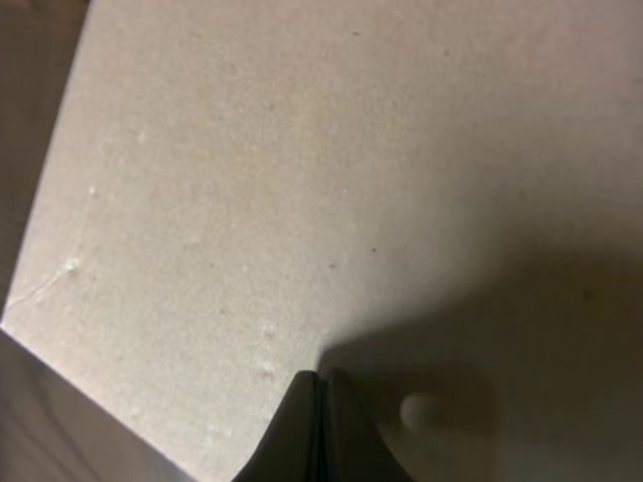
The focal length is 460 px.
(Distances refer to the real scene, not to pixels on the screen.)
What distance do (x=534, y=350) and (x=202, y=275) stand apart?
0.231 ft

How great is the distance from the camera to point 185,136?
0.105m

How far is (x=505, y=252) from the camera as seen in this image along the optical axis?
0.271 feet

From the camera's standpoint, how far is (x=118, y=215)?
11.3 centimetres

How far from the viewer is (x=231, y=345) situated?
0.332 ft

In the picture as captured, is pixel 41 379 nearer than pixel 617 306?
No

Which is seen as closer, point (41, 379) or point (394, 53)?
point (394, 53)

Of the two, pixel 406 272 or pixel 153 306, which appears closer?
pixel 406 272

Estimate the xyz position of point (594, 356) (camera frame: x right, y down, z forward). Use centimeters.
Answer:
(4.8, 2.0, 8.0)

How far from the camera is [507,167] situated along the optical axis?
8.2 centimetres

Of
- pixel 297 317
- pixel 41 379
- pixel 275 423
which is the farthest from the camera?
pixel 41 379

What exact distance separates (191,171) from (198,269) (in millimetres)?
23

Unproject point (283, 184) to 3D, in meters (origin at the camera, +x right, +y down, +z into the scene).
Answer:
(-0.008, -0.012, 0.097)

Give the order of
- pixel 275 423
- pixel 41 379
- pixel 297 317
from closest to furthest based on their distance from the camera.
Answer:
pixel 275 423, pixel 297 317, pixel 41 379

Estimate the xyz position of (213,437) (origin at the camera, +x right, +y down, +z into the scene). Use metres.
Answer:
(-0.025, 0.045, 0.104)

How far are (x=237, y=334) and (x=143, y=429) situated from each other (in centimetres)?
3.9

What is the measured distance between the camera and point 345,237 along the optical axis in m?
0.092

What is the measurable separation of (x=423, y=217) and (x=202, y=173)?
0.168 ft

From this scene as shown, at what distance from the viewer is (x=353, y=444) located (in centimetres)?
6.6

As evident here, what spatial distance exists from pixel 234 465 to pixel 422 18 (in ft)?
0.334

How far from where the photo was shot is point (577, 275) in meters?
0.080

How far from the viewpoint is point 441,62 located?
8.5cm

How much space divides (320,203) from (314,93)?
0.023m
